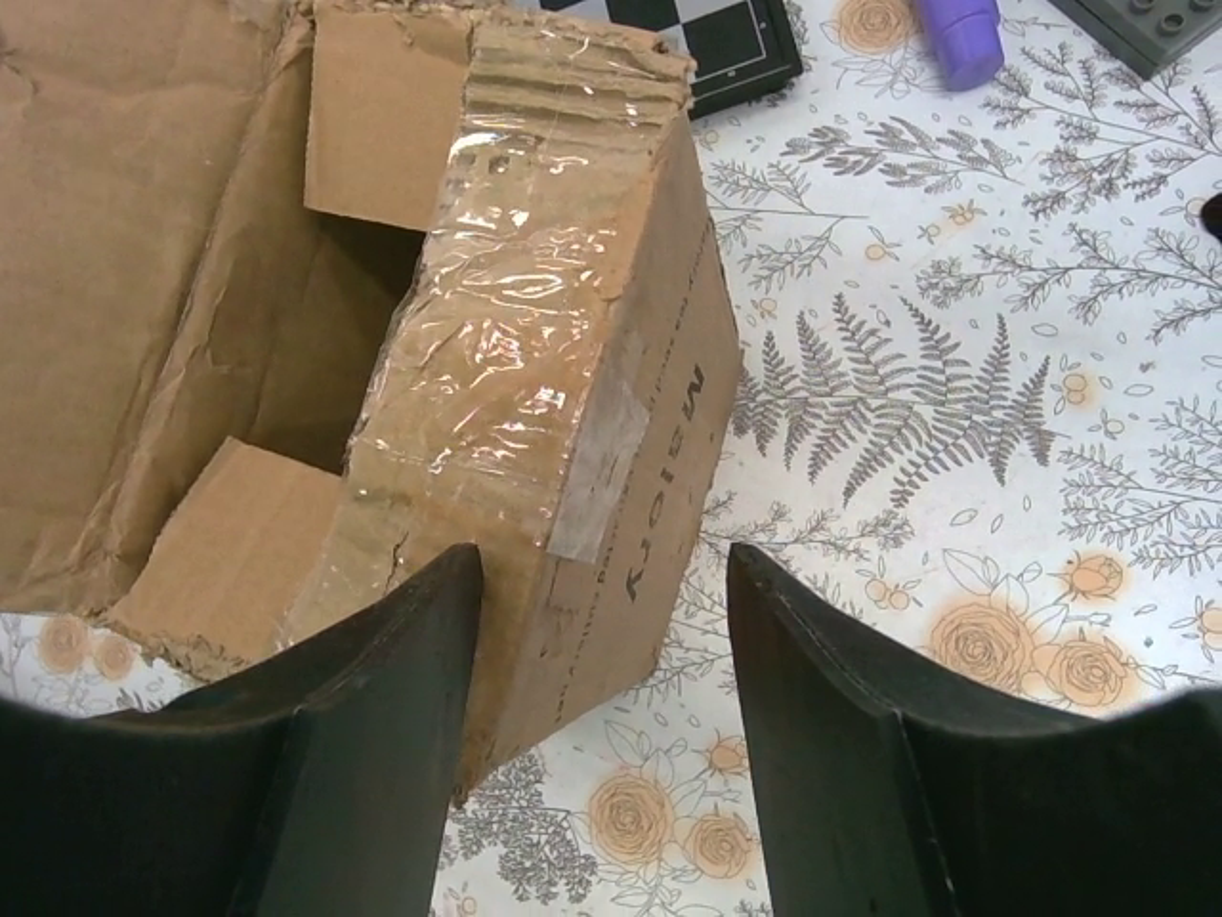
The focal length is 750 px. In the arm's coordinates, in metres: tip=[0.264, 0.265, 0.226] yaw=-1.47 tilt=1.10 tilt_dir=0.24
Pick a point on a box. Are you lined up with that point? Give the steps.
Box: at (256, 430)
Spot straight below the gripper: (735, 600)
Gap right in the image ≈ -0.106 m
Gap up in the image ≈ 0.040 m
Image right, in the arm's axes = (cos(yaw), sin(yaw)) = (cos(-1.47), sin(-1.47)) = (0.101, -0.995)
Image up, in the arm's axes = (-sin(yaw), cos(yaw)) = (0.995, 0.101)
Move = gap right · image right + gap up · image up = -0.106 · (0.101, -0.995) + 0.040 · (0.995, 0.101) = (0.029, 0.110) m
Target = tip + move = (0.264, 0.265) + (0.029, 0.110) = (0.293, 0.375) m
Distance to move = √(0.029² + 0.110²) = 0.114 m
Lined up (within 0.02 m)? 0.114 ≥ 0.02, so no
